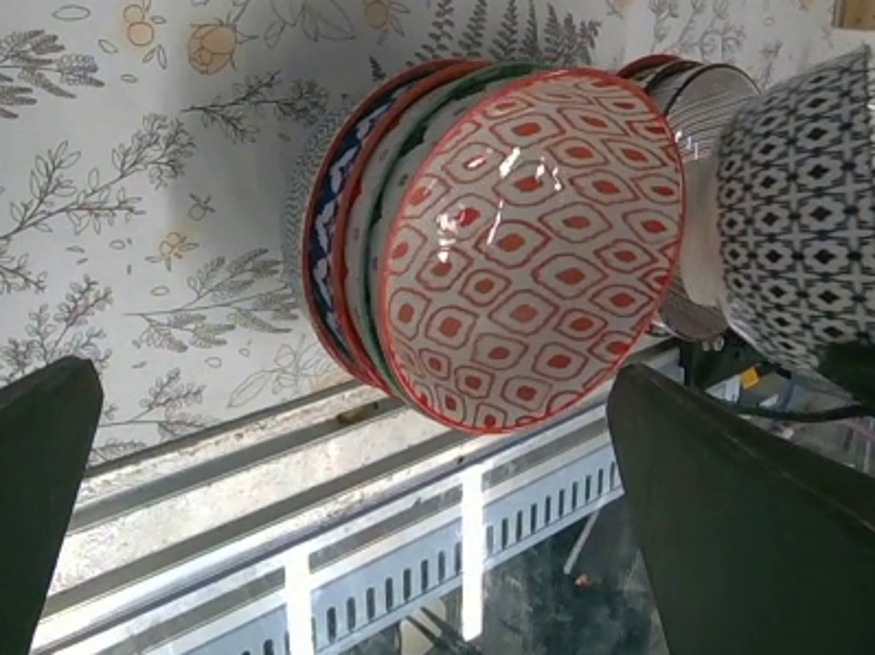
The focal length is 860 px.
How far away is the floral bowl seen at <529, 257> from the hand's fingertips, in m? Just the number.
0.178
